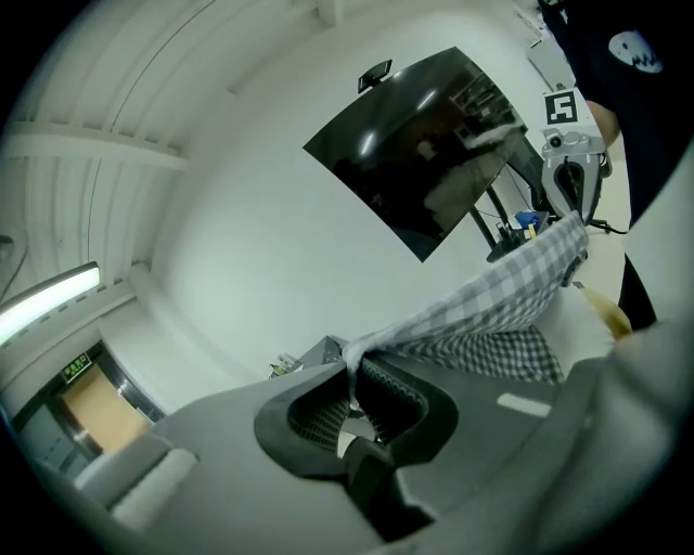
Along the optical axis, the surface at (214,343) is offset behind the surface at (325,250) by 0.25 m.
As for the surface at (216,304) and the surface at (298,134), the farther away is the surface at (216,304).
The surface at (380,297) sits 1.22 m from the camera.
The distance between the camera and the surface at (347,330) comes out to 1.31 m.
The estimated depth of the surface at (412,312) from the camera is 1.27 m.
